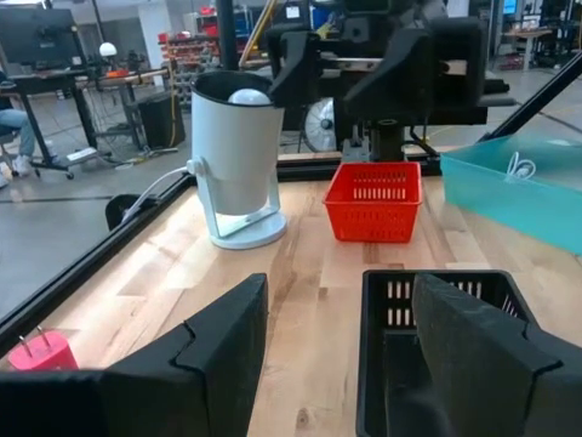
Operator: Distance of point (278, 385) from the lens?
A) 11.6 inches
B) 21.3 inches
Robot: A
Operator: In this picture, how far from the camera is the bin at pixel (399, 362)?
A) 25.0 inches
B) 11.7 inches
Robot: B
Operator: Distance from the bin at pixel (399, 362) to point (278, 385)?
A) 2.2 inches
B) 1.3 inches
C) 3.7 inches
D) 0.8 inches
Robot: C
